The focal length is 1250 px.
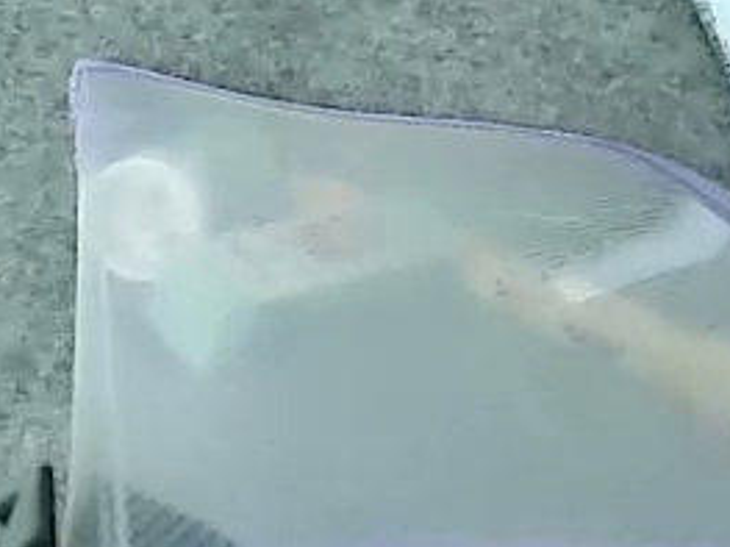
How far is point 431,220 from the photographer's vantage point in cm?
26.5

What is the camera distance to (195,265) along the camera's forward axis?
24.6 centimetres

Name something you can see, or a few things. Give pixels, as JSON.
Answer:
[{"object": "pouch", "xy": [473, 390]}]

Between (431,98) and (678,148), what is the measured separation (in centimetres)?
5.9

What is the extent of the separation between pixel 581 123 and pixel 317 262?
3.28 inches

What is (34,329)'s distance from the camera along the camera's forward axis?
268 millimetres

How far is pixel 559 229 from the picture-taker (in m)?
0.272

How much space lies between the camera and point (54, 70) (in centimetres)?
27.7

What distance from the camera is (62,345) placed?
26.9cm

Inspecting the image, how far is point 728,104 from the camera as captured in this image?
0.312m

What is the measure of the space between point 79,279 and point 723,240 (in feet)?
0.463

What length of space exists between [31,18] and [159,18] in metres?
0.029

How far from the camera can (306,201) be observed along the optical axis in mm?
261

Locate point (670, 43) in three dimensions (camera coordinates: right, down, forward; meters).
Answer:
(0.070, -0.054, 0.311)

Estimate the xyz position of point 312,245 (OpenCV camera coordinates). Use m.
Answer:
(-0.011, -0.006, 0.255)
